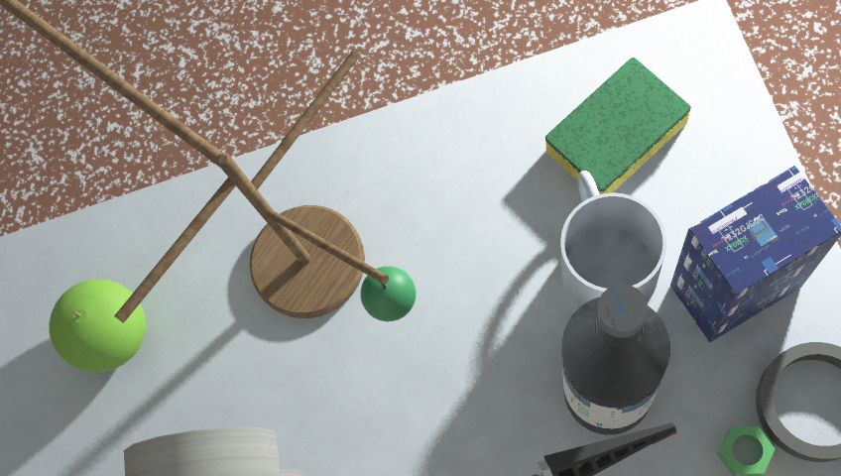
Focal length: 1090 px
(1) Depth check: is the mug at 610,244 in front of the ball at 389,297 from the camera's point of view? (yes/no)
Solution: no
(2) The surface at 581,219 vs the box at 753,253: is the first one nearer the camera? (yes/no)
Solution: no
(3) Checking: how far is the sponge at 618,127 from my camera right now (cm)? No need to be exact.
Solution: 98 centimeters
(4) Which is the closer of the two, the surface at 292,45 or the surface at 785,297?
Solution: the surface at 785,297
